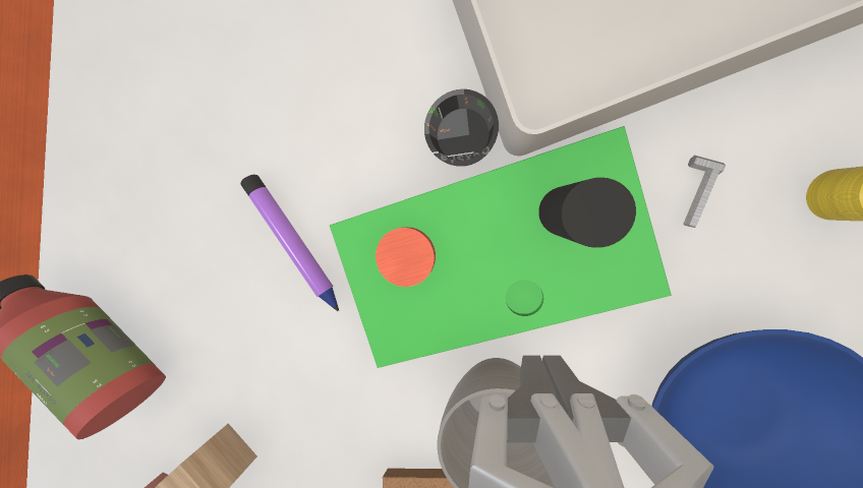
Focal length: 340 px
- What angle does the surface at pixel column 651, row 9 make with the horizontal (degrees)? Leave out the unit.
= 0
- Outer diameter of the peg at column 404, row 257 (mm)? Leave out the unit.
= 43
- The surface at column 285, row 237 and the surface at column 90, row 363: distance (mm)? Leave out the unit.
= 187
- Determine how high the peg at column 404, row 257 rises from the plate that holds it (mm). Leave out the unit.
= 9
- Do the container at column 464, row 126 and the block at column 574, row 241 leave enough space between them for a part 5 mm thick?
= yes
